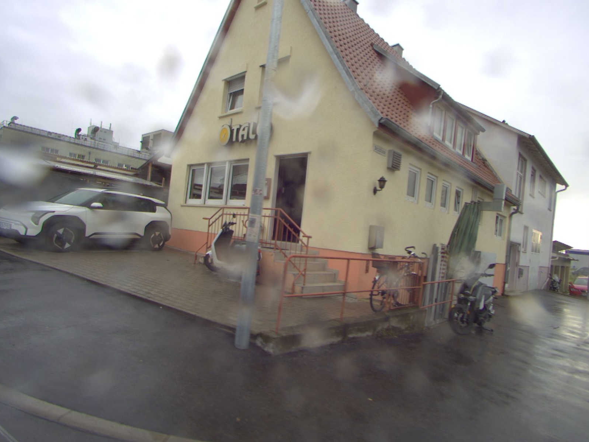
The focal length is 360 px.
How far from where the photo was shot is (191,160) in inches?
487

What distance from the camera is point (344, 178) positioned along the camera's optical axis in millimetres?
7966

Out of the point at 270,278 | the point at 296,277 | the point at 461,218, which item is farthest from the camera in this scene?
the point at 461,218

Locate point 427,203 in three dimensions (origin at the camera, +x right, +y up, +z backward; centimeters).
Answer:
(355, 45, -980)

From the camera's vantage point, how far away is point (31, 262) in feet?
22.9

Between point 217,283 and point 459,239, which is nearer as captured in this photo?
point 217,283

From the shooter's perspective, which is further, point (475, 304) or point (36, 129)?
point (36, 129)

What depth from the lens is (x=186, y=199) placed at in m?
12.5

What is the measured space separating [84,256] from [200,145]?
5.24 metres

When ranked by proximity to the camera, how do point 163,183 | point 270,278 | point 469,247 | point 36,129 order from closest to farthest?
point 270,278, point 469,247, point 163,183, point 36,129

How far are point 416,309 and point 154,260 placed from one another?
6077 mm

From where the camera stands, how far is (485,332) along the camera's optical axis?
7.67m

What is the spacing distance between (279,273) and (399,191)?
3.49m

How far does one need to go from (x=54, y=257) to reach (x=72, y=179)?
4303 mm

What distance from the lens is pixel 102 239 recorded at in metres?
9.12

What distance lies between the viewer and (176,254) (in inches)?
420

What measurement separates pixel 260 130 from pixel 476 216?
7.15 m

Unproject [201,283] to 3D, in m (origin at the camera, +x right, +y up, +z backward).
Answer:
(-1.98, -1.28, -7.71)

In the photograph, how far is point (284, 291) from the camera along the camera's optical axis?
7037 mm

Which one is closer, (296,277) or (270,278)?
(296,277)

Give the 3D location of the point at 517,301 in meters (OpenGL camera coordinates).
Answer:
(9.10, -3.17, -14.93)

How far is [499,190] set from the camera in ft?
41.4

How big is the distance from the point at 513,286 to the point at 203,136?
15828 millimetres
